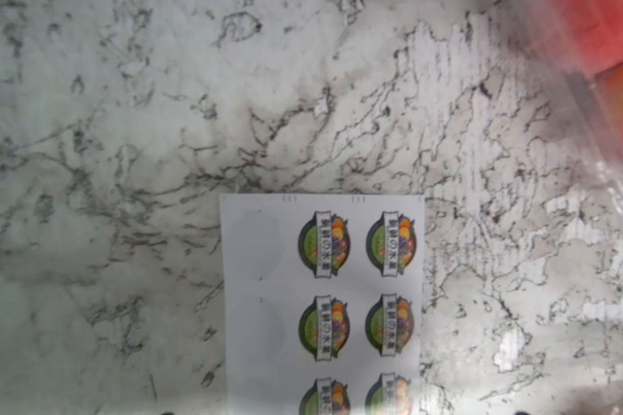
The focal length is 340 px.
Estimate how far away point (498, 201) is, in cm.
12.6
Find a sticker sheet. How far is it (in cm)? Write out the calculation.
Position in the image: (323, 258)
Endpoints: (226, 361), (419, 361)
Apparent size = 419 - 226 = 193 px
Actual size ≈ 7.2 cm
Distance = focal length · actual size / apparent size = 340 · 7.2 / 193 = 12.7 cm
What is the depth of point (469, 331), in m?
0.130
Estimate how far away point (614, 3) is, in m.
0.086
